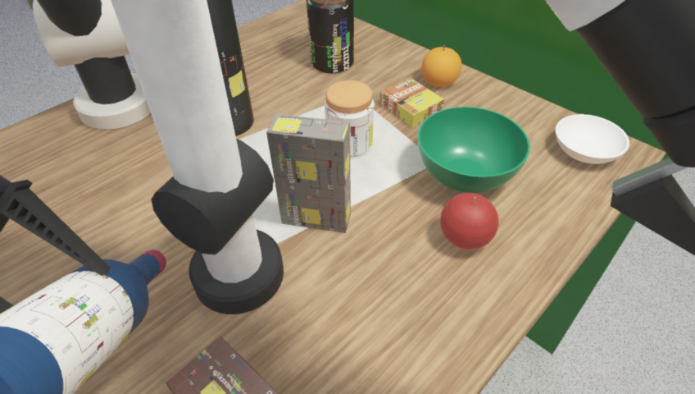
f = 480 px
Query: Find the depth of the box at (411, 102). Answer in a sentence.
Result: From the lens, the box at (411, 102) is about 834 mm away.
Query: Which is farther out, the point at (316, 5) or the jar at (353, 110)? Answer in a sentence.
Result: Comparing how far the point at (316, 5) and the jar at (353, 110) are from the camera, the farther is the point at (316, 5).
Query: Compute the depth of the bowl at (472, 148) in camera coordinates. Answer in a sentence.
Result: The distance from the camera to the bowl at (472, 148) is 770 mm.
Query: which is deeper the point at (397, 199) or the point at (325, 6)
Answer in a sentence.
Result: In terms of distance to the camera, between the point at (397, 199) and the point at (325, 6) the larger belongs to the point at (325, 6).
